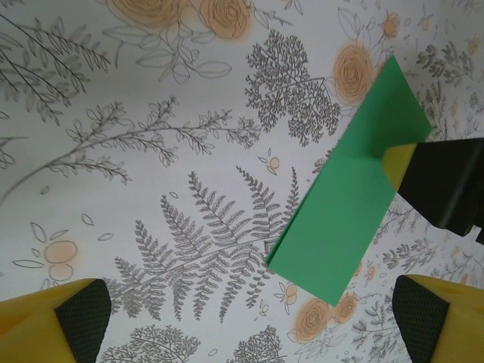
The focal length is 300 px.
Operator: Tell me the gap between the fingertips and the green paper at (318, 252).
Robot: 14.8cm
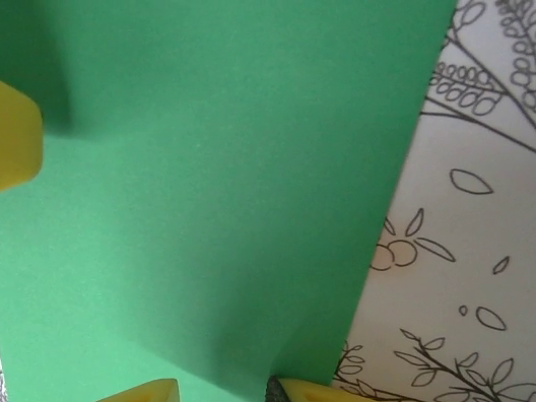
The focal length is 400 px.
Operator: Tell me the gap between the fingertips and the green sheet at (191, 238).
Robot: 3.8cm
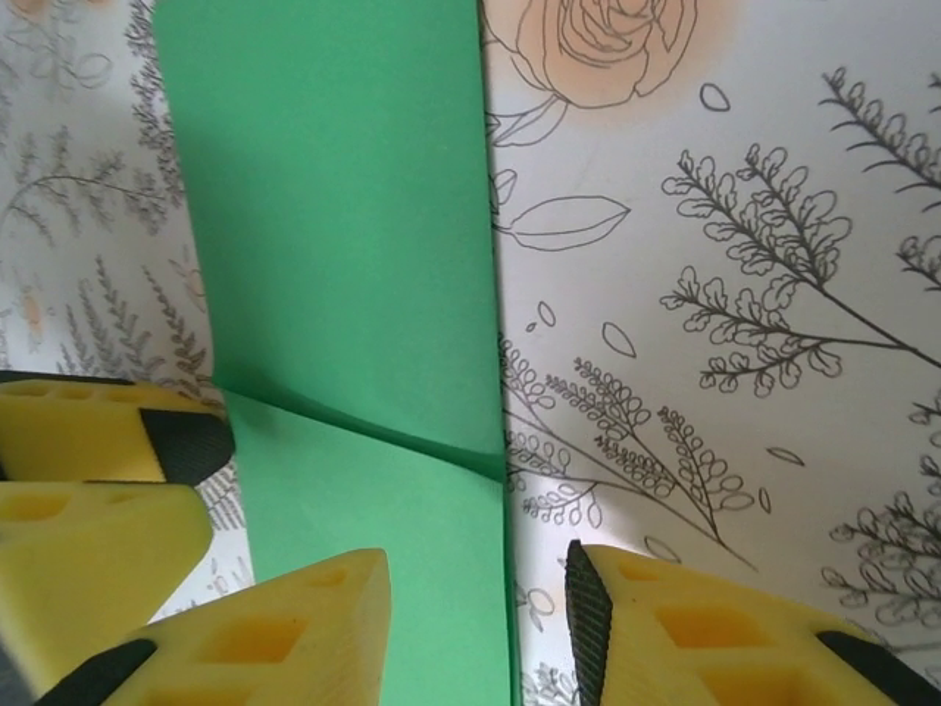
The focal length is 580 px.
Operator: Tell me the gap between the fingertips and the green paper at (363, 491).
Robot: 5.2cm
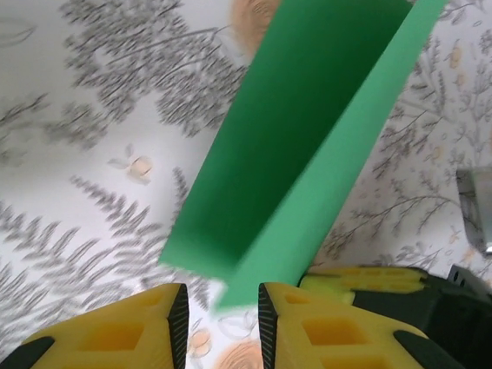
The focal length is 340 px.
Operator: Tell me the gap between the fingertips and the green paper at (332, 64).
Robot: 14.0cm
